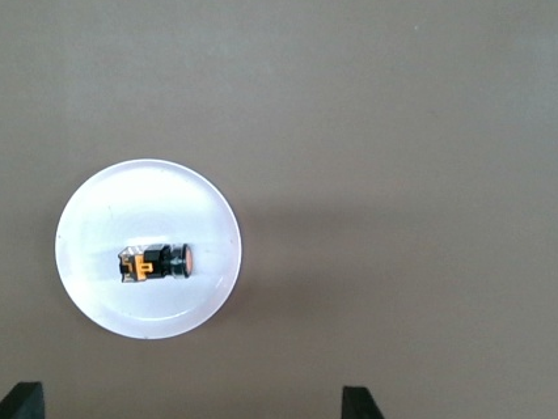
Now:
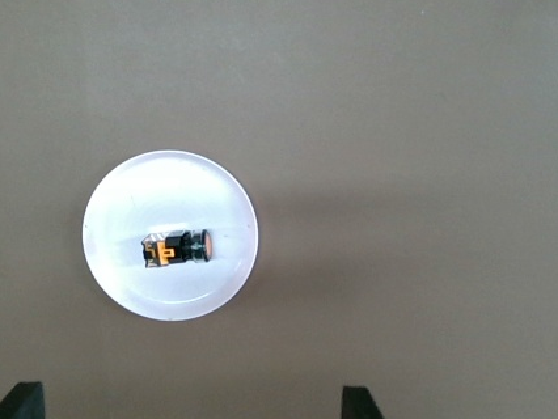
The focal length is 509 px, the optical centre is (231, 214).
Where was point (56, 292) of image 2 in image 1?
[26, 306]
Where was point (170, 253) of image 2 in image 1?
[149, 267]
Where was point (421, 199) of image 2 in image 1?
[409, 218]
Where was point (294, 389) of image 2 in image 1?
[273, 413]
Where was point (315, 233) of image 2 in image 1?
[300, 250]
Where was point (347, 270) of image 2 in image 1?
[332, 289]
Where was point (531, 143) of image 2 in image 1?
[521, 164]
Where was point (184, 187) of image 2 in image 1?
[165, 199]
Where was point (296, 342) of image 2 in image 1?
[278, 363]
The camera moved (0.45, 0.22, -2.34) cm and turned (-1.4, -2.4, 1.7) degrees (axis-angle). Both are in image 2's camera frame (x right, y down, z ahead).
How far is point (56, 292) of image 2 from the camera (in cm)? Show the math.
In image 1: (26, 306)
Lens distortion: small
Corrected for the turn = (26, 306) rotated by (1.4, 2.4, -1.7) degrees = (54, 297)
Parallax in y = 297 - 292 = 5 px, too small to triangulate
Depth ~ 56.0 cm
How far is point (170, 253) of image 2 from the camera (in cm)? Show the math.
In image 1: (149, 267)
Lens distortion: small
Corrected for the turn = (149, 267) rotated by (1.4, 2.4, -1.7) degrees = (172, 256)
Parallax in y = 256 - 253 = 3 px, too small to triangulate
Depth ~ 51.3 cm
